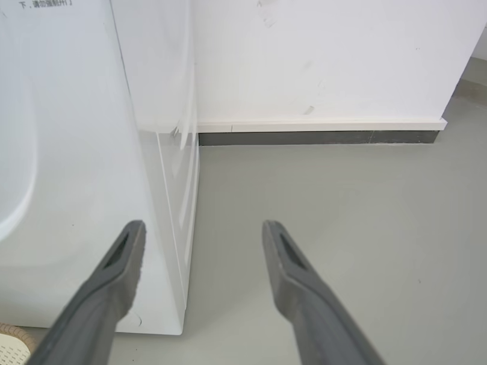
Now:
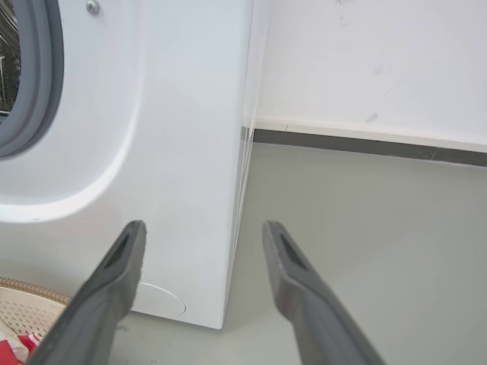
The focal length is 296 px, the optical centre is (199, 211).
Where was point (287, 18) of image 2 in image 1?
[214, 24]
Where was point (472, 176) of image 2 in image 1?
[407, 154]
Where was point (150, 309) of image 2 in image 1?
hidden
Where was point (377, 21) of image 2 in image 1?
[298, 19]
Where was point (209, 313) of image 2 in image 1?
[165, 321]
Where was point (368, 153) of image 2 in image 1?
[311, 144]
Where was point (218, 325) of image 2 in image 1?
[178, 332]
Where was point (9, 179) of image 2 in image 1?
out of view
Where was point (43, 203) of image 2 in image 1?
out of view
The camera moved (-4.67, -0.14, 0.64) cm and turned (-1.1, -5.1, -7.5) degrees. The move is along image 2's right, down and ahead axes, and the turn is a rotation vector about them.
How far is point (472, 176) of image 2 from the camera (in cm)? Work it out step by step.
Match in image 1: (407, 154)
Lens distortion: too large to triangulate
Depth by eye ≈ 74.5 cm
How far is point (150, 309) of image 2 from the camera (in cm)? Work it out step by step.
Match in image 1: hidden, so can't triangulate
Depth by eye ≈ 47.1 cm
